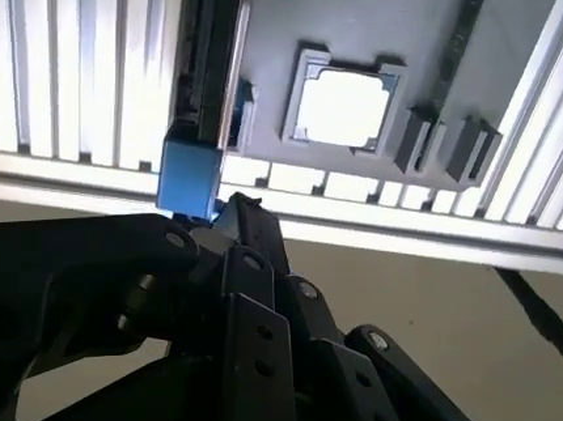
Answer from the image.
- Can you tell how much farther the camera is from point (405, 259) than from point (20, 277) in cm?
- roughly 126.9 cm
- Let me know the depth of point (233, 171). Report lengths in cm.
- roughly 35.0 cm
- Which one is more in the foreground, point (343, 198) or point (87, 311)?
- point (87, 311)
